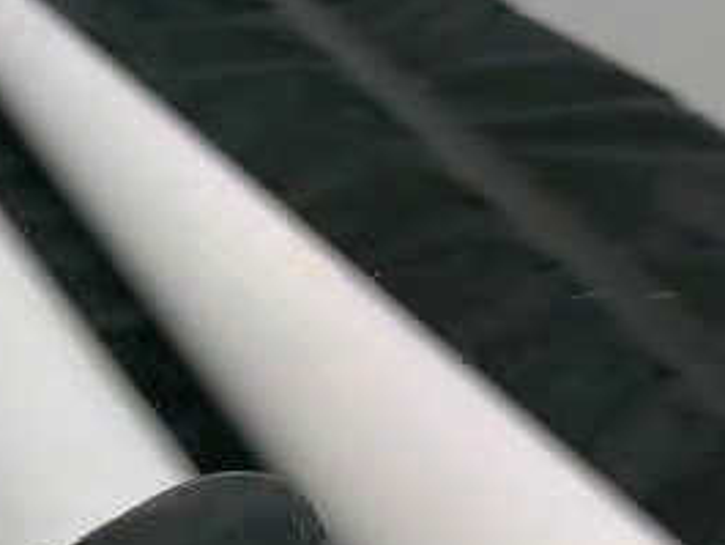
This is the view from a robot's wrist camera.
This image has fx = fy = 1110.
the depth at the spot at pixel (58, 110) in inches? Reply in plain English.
The range from the camera to the spot at pixel (58, 110) is 9.7 inches.
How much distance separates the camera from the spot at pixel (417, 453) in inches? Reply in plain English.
The depth of the spot at pixel (417, 453) is 5.7 inches.
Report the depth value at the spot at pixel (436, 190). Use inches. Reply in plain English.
The depth of the spot at pixel (436, 190) is 10.9 inches.
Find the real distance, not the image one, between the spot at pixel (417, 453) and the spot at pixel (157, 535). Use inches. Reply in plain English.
Straight-line distance, the spot at pixel (417, 453) to the spot at pixel (157, 535): 2.8 inches.
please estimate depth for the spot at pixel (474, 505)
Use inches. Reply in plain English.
Looking through the camera, the spot at pixel (474, 505) is about 5.4 inches away.
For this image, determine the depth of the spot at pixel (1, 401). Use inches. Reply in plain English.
Along the camera's viewing axis, the spot at pixel (1, 401) is 6.0 inches out.
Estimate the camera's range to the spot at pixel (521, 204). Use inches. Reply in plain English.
The camera sees the spot at pixel (521, 204) at a depth of 10.8 inches.
